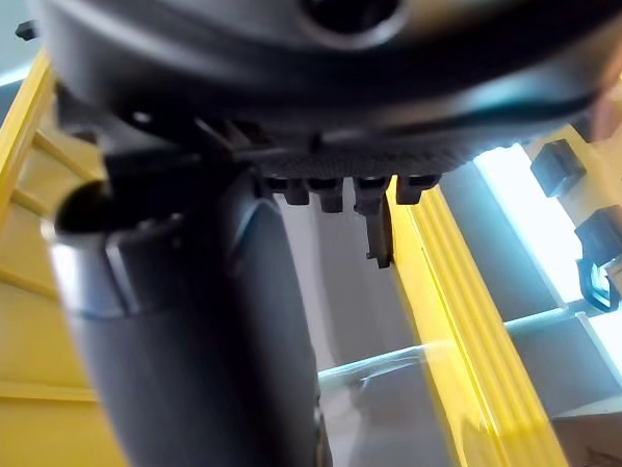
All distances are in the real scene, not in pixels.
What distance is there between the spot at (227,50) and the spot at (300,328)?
My estimate is 5.3 centimetres.
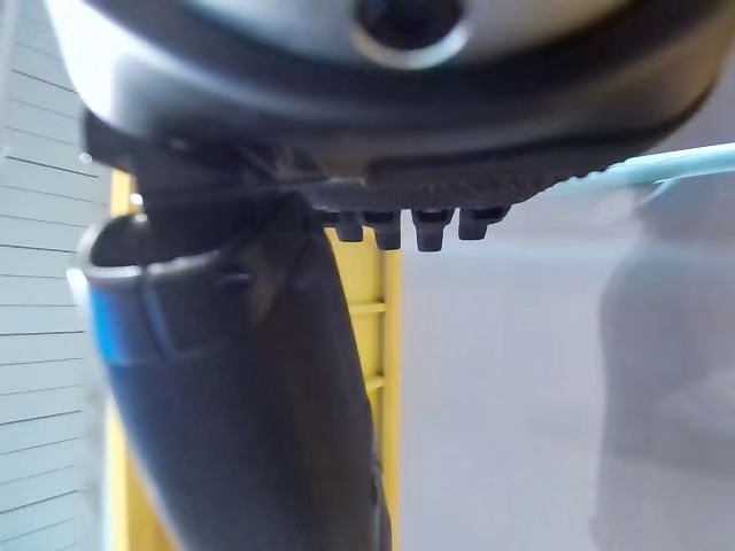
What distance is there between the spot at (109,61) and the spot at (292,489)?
My estimate is 7.2 centimetres.
